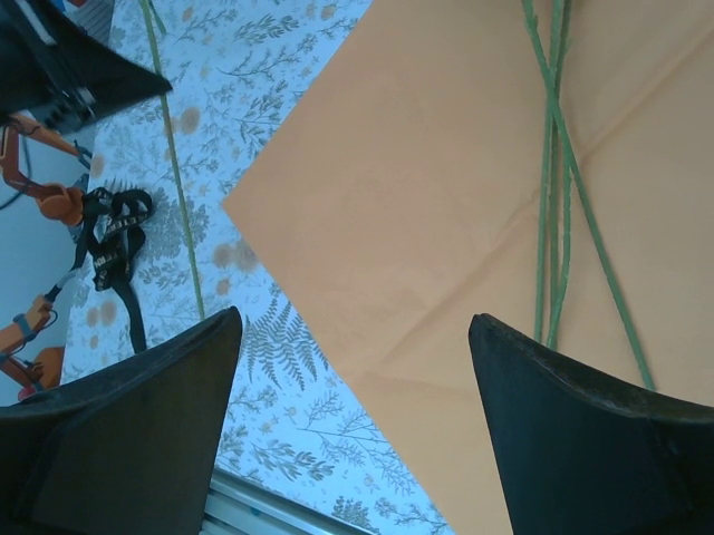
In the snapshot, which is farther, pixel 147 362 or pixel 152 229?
pixel 152 229

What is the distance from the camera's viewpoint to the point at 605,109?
34.8 cm

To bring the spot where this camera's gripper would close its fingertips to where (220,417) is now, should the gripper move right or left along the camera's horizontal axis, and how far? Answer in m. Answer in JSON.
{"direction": "left", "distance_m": 0.039}

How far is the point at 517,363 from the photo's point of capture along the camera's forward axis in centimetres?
10.5

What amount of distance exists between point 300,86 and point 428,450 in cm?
41.1

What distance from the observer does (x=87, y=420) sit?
66 mm

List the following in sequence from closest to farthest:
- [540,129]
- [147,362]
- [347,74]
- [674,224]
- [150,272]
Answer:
[147,362]
[674,224]
[540,129]
[347,74]
[150,272]

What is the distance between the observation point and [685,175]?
0.318 metres

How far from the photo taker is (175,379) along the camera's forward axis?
0.097 m

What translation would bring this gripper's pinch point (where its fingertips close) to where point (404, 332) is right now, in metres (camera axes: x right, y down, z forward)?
(0.044, 0.044, 0.264)

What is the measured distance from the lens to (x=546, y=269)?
0.358 meters

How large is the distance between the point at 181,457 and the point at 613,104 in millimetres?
386

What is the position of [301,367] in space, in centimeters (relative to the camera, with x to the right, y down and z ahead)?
(-6.1, 10.8, 46.7)

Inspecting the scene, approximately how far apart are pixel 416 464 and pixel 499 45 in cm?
38.8

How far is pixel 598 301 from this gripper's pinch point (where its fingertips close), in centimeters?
26.6

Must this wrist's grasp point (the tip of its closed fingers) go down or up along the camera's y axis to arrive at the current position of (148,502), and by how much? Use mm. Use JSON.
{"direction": "down", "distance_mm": 27}

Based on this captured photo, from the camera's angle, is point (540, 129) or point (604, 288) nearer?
point (604, 288)

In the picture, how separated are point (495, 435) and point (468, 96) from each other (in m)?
0.355

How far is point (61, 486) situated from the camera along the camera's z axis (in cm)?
6.3

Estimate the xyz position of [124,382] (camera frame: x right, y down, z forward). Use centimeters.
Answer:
(-4.5, 2.3, 8.4)

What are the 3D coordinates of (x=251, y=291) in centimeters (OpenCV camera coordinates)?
(-12.6, 3.0, 51.2)

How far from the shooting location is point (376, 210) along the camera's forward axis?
0.440m

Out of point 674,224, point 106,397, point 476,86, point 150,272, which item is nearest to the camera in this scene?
point 106,397

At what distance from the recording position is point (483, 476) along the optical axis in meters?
0.366

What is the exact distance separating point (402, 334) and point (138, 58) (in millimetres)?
597

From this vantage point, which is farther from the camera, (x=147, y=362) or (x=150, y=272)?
(x=150, y=272)

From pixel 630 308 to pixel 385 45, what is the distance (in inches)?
13.41
